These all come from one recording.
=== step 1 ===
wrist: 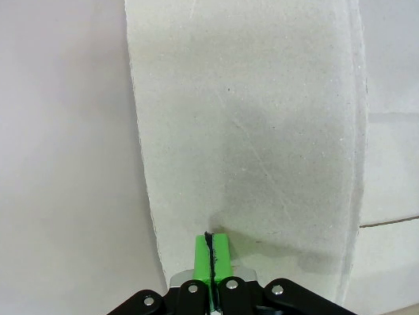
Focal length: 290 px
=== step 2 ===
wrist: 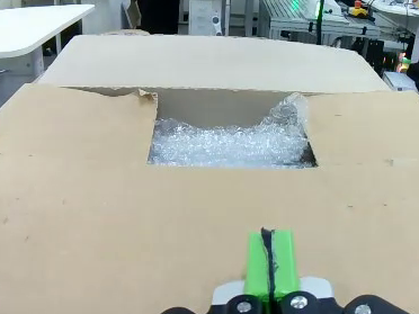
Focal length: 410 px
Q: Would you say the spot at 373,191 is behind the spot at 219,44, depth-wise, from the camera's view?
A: no
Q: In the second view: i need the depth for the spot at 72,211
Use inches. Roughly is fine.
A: around 8 inches
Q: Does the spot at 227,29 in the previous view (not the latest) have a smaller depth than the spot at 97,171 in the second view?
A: yes
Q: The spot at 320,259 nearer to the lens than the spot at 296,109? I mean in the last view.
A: yes
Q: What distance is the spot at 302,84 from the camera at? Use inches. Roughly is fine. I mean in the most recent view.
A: around 14 inches
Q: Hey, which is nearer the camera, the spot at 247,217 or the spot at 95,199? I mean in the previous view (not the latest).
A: the spot at 247,217
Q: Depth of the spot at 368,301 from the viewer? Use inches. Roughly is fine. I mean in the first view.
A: around 9 inches
